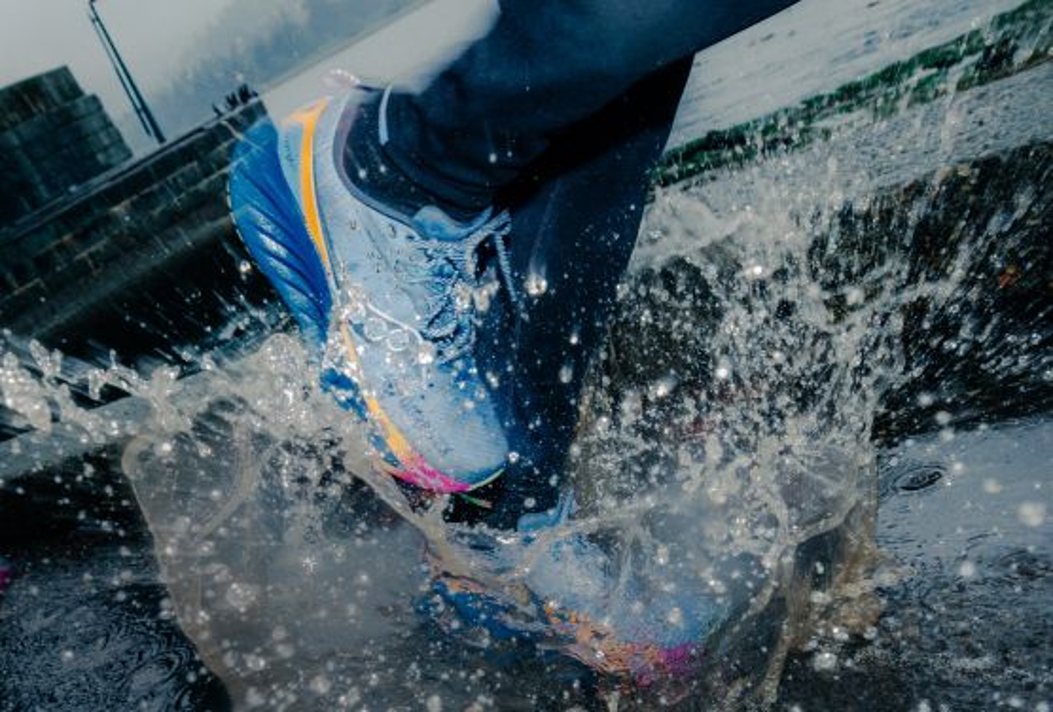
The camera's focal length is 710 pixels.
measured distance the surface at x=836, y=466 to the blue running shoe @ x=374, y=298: 370 mm
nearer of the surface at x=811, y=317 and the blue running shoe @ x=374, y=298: the blue running shoe @ x=374, y=298
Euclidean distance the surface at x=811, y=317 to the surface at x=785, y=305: 24 mm
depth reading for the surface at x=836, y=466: 550 mm
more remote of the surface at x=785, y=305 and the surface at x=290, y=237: the surface at x=785, y=305
